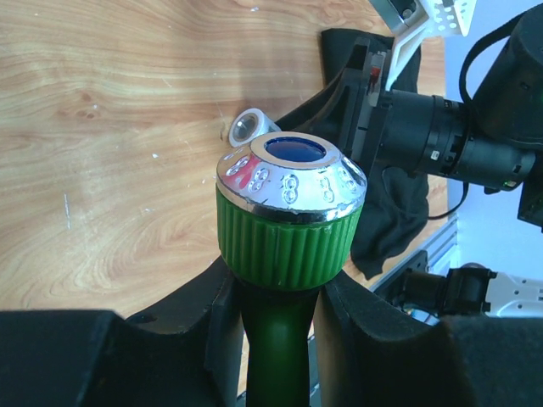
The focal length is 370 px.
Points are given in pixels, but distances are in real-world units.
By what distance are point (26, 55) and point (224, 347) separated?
21.1cm

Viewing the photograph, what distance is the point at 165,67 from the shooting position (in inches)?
10.70

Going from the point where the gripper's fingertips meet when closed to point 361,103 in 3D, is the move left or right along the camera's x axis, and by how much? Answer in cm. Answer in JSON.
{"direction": "right", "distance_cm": 5.4}

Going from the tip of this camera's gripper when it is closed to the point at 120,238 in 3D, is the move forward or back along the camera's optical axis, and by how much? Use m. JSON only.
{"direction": "forward", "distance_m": 0.106}

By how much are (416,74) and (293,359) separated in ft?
1.758

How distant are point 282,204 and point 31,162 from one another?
0.194 m

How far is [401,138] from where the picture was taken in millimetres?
255

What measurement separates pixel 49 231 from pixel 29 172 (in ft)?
0.121

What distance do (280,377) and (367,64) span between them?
0.211m

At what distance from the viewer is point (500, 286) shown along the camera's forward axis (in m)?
0.486

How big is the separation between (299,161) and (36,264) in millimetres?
200

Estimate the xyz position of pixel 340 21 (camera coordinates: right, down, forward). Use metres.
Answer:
(0.083, -0.216, 0.433)

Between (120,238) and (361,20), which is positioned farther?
(361,20)

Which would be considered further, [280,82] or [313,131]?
[280,82]

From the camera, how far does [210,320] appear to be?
7.6 centimetres

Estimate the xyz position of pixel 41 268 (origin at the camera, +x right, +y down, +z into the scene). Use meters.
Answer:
(-0.138, 0.039, 0.220)

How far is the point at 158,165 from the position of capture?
0.273m

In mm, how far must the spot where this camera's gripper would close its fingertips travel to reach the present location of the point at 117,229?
151

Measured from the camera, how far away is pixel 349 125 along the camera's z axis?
241 millimetres

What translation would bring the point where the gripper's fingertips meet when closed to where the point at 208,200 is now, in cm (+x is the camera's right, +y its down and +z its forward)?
(-5.6, -2.2, 15.9)

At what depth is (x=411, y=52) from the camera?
25.3cm

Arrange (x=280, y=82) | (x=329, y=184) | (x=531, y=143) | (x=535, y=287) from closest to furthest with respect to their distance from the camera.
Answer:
1. (x=329, y=184)
2. (x=531, y=143)
3. (x=280, y=82)
4. (x=535, y=287)

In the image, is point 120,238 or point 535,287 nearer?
point 120,238

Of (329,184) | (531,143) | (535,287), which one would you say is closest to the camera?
(329,184)

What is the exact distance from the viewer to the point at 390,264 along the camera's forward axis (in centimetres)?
57.6

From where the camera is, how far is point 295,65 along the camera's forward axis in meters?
0.379

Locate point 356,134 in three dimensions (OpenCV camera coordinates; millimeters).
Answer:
(58, -47, 247)
